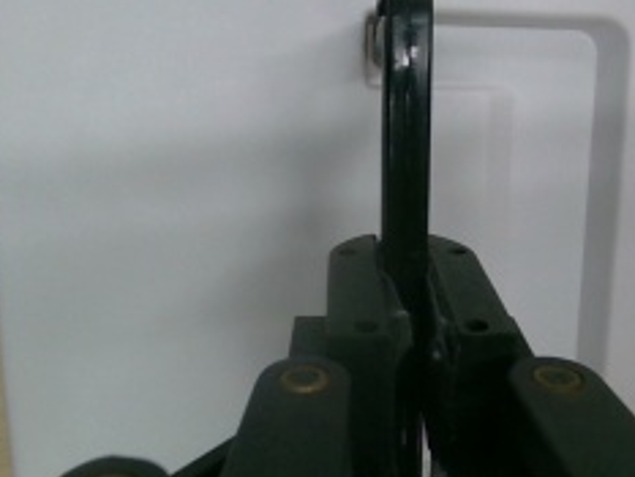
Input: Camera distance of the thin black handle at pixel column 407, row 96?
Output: 8.8 centimeters
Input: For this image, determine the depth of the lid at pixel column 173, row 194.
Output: 16.0 centimeters
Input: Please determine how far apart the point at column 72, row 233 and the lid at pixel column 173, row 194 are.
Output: 2.9 centimeters
